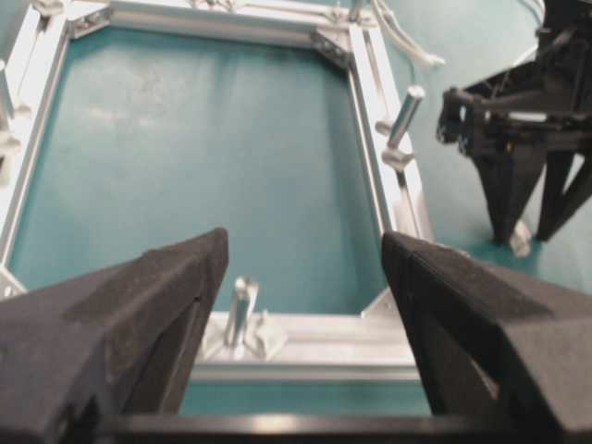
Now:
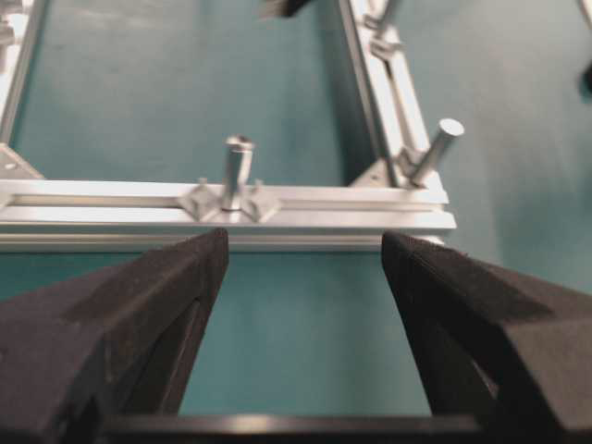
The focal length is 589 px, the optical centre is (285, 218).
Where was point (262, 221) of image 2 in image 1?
[267, 358]
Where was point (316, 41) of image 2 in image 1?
[328, 142]
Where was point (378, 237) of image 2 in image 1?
[390, 369]
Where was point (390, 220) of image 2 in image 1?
[403, 353]
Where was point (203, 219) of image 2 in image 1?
[205, 355]
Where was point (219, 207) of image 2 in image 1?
[223, 341]
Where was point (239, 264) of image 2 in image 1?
[242, 397]
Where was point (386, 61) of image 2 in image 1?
[398, 171]
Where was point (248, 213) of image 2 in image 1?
[253, 349]
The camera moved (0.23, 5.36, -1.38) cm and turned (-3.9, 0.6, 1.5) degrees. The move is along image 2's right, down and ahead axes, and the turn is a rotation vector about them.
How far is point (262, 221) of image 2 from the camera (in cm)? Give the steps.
Match in image 1: (267, 358)
Lens distortion: small
With the camera's turn undone = (267, 358) rotated by (3.9, -0.6, -1.5) degrees = (264, 317)
Parallax in y = 317 - 221 = 96 px
Pixels from centre = 317 - 218 = 99 px
Depth = (focal length × move down - pixels from centre × move ahead) / parallax = (589 × 5.36 - 99 × (-1.38)) / 96 = (3157.04 - (-136.62)) / 96 = 3293.66 / 96 = 34.3 cm
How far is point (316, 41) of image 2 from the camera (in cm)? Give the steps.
Match in image 1: (328, 142)
Lens distortion: small
With the camera's turn undone = (328, 142) rotated by (3.9, -0.6, -1.5) degrees = (320, 100)
Parallax in y = 100 - 41 = 59 px
Pixels from centre = 100 - 218 = -118 px
Depth = (focal length × move down - pixels from centre × move ahead) / parallax = (589 × 5.36 - (-118) × (-1.38)) / 59 = (3157.04 - 162.84) / 59 = 2994.2 / 59 = 50.7 cm
